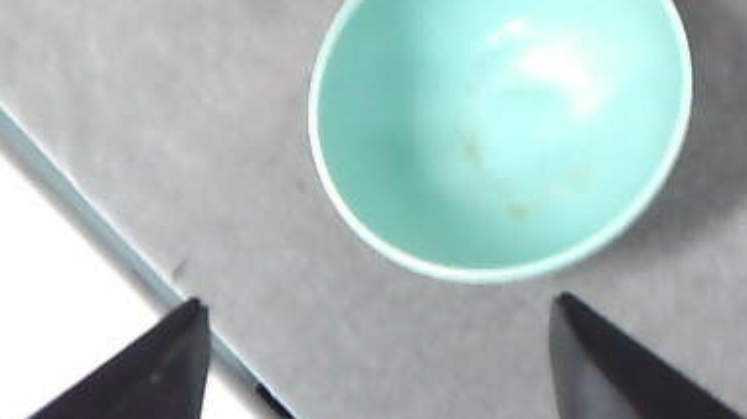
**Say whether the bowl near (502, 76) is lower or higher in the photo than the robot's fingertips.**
higher

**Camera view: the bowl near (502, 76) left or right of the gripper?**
right

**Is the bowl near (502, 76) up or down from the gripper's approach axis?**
down

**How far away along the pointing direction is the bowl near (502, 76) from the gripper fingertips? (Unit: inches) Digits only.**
8.4

